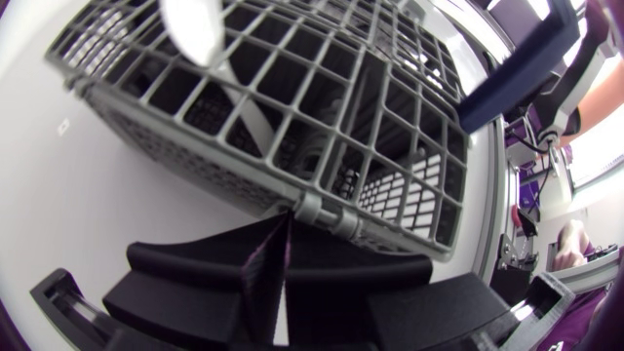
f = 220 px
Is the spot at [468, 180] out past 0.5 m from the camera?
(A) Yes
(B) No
(B)
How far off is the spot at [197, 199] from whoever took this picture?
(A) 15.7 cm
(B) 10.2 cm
(A)
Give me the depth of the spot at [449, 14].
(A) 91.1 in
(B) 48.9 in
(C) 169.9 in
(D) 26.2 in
(D)
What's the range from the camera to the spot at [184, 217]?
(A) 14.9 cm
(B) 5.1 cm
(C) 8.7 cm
(A)
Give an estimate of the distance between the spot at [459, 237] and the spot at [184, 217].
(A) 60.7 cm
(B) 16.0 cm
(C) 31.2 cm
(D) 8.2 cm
(C)
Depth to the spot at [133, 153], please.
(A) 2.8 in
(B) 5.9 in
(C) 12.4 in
(B)
